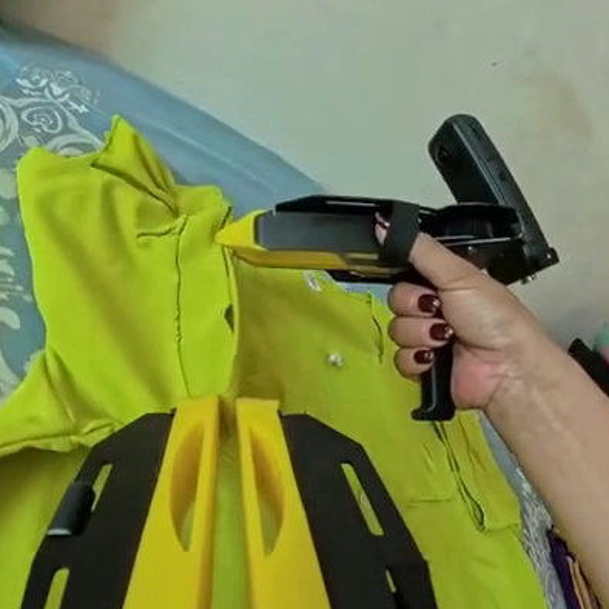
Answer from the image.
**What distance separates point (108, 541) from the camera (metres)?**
Looks like 0.066 metres.

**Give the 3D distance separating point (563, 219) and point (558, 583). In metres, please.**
About 0.765 metres, straight-line.

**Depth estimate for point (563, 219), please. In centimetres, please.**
Estimated at 94.0 centimetres.

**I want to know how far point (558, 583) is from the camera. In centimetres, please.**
Point (558, 583) sits about 54.2 centimetres away.

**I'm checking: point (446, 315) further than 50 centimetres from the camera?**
no

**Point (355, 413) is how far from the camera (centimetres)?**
Roughly 39.5 centimetres from the viewpoint.

